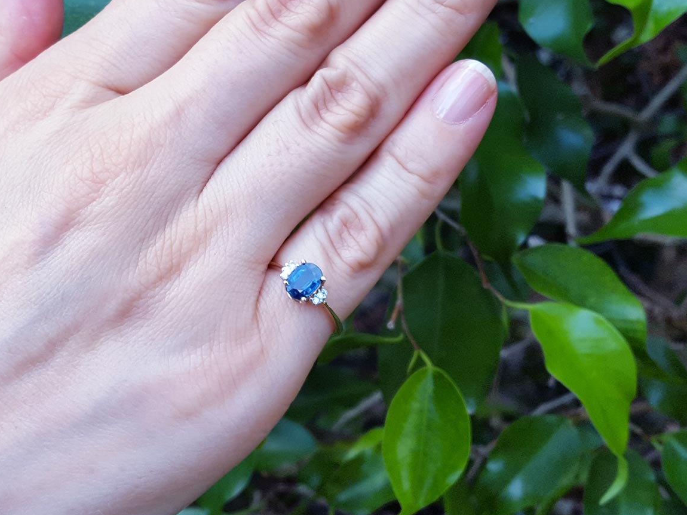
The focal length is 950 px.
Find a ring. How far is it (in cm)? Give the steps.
Location: (307, 287)
Opposite edges: (285, 261), (343, 328)
Apparent size = √((343 - 285)² + (328 - 261)²) = 89 px
True size ≈ 1.6 cm
Depth = focal length × true size / apparent size = 950 × 1.6 / 89 = 17.1 cm
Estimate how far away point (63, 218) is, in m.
0.18
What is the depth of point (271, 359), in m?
0.17
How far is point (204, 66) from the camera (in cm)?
17.5
